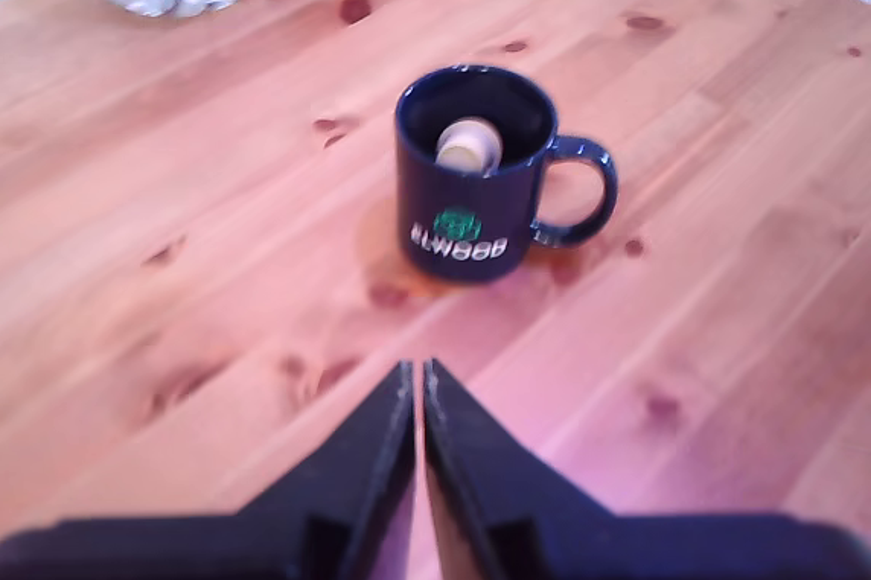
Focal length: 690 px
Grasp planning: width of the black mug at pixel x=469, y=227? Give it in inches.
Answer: 4.4 inches
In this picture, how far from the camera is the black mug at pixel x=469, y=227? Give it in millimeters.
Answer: 354 millimeters
